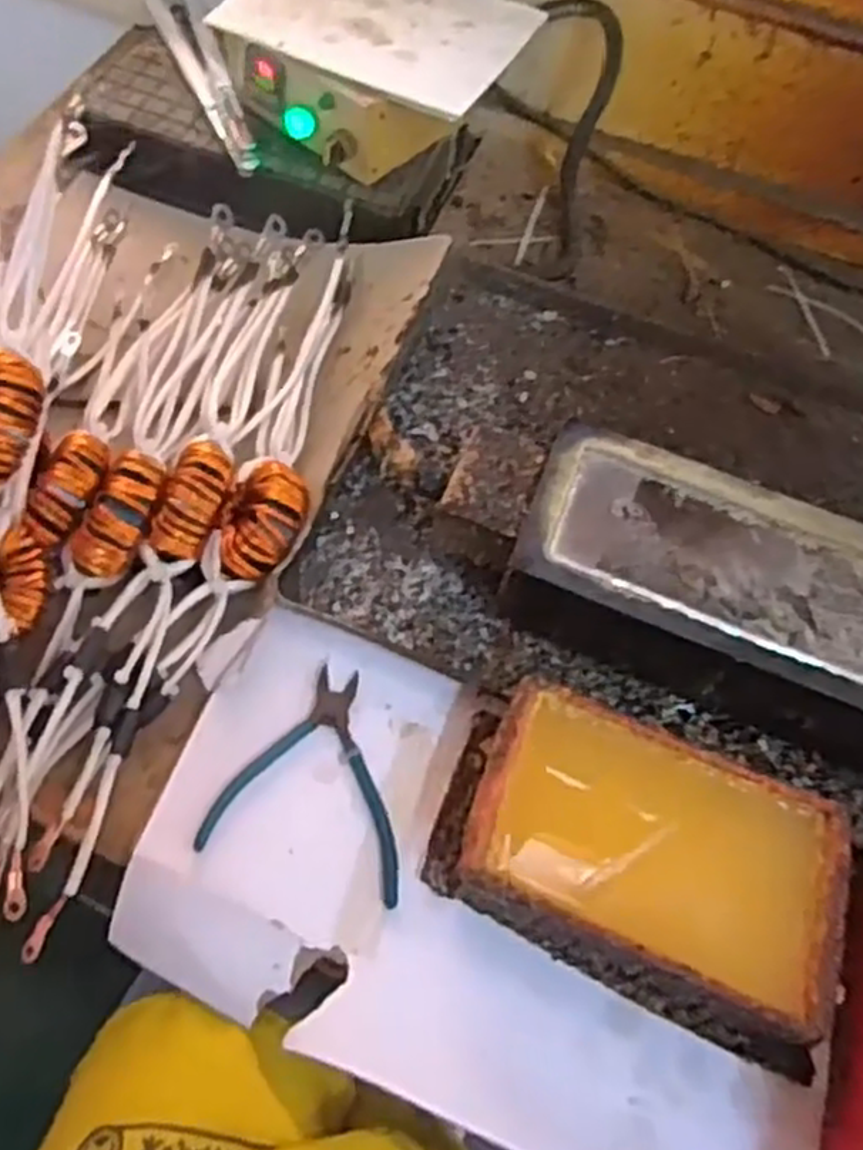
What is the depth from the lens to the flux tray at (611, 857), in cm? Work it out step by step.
Edges: (447, 787), (843, 956)
Real span across the line of sight ~ 25.3 cm
Span in pixels = sqrt((843 - 447)**2 + (956 - 787)**2) = 431 px
Focal length ~ 950 px
Distance = focal length * real span / span in pixels = 950 * 25.3 / 431 = 55.8 cm
